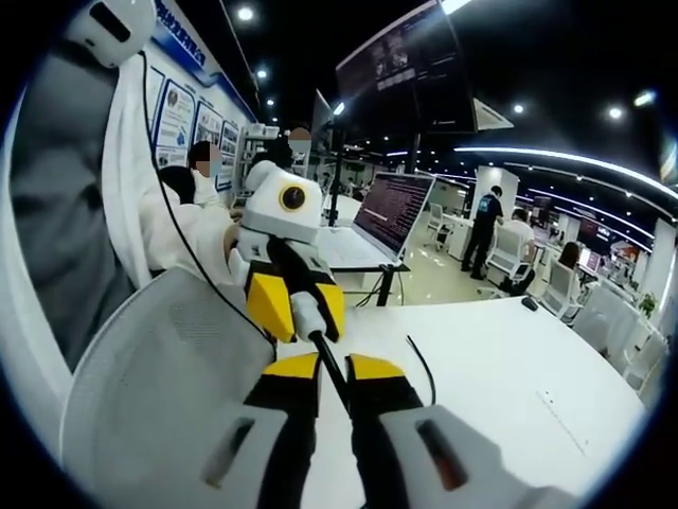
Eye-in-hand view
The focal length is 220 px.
depth of pixel (x=360, y=252)
A. 4.8 meters B. 0.6 meters C. 1.2 meters D. 2.4 meters
=> B.
Could you estimate how far pixel (x=466, y=363) is from the camera?
A. 0.4 meters B. 0.2 meters
=> A.
Could you work out the distance between pixel (x=466, y=363) and pixel (x=278, y=102)?
A. 9.4 meters B. 4.8 meters C. 3.4 meters D. 6.7 meters
=> B.
I want to know how far pixel (x=360, y=252) is from pixel (x=385, y=381).
A. 0.6 meters B. 0.3 meters
=> A.
depth from camera for pixel (x=249, y=104)
A. 3.2 meters B. 1.5 meters C. 0.7 meters D. 0.3 meters
=> A.
How far is pixel (x=510, y=250) from where the picture was taken?
A. 1.0 meters B. 2.1 meters
=> B.
